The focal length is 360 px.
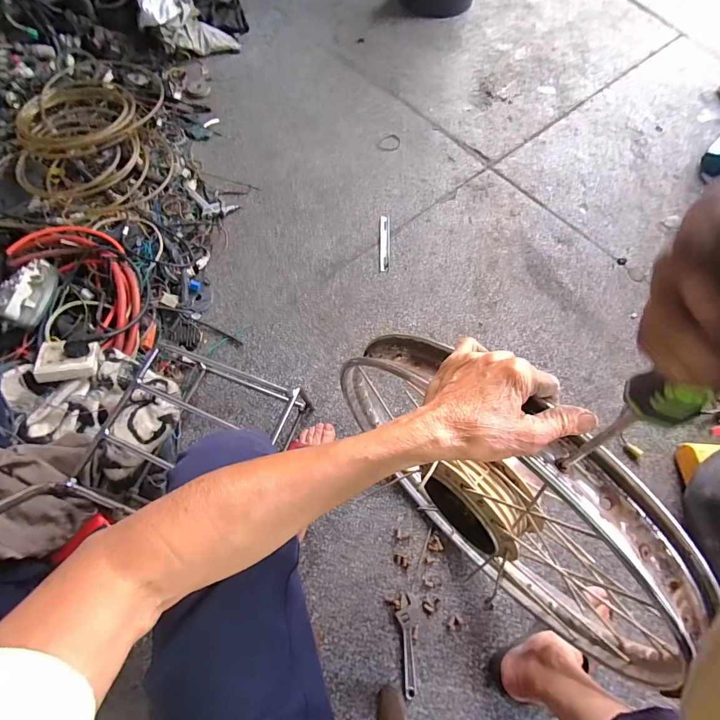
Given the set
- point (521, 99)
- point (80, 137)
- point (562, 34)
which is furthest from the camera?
point (562, 34)

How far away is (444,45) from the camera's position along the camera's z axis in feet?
4.04

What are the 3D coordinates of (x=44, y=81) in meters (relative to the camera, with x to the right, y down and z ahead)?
(-0.919, -0.812, 1.031)

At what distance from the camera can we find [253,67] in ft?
3.87

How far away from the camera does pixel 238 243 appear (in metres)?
0.90

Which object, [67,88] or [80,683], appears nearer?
[80,683]

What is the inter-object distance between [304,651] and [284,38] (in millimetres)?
1646

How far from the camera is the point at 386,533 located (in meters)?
0.68

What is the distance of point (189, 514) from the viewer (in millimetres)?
212

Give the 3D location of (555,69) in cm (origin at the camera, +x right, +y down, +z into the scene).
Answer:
(66.2, -98.4, 121.8)

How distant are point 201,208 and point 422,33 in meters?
1.05

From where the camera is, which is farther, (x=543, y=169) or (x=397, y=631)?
(x=543, y=169)

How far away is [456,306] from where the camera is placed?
854 mm

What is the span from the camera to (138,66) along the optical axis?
1.09 meters

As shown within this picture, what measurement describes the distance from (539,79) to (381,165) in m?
0.67

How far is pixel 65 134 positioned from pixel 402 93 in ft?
3.18

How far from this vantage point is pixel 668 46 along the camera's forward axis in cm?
124.3

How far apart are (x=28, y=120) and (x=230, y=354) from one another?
0.90 meters

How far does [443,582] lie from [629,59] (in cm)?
170.9

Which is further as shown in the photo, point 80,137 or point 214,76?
point 214,76

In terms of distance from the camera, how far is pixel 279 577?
0.31 metres

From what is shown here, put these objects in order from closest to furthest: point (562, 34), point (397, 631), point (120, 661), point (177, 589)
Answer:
point (120, 661) → point (177, 589) → point (397, 631) → point (562, 34)

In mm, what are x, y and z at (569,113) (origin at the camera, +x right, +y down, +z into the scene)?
(647, -764, 1120)
